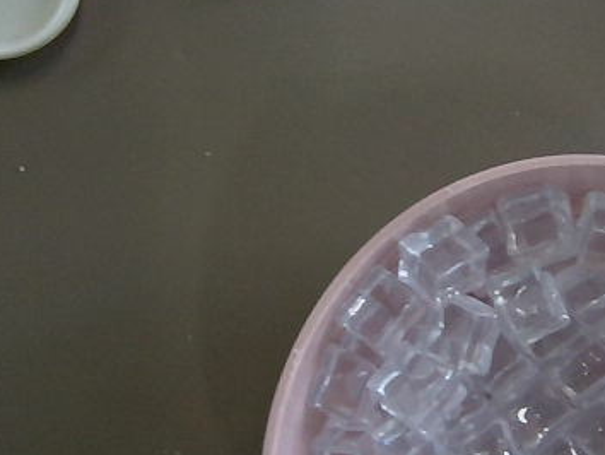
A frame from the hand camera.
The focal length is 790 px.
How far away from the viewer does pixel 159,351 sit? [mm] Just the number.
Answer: 338
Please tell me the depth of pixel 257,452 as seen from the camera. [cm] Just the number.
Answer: 33.6
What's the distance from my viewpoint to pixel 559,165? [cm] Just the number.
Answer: 24.5
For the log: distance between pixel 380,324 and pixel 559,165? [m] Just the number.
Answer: 0.081
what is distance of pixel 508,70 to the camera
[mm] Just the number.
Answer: 339
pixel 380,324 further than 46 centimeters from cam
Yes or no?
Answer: no
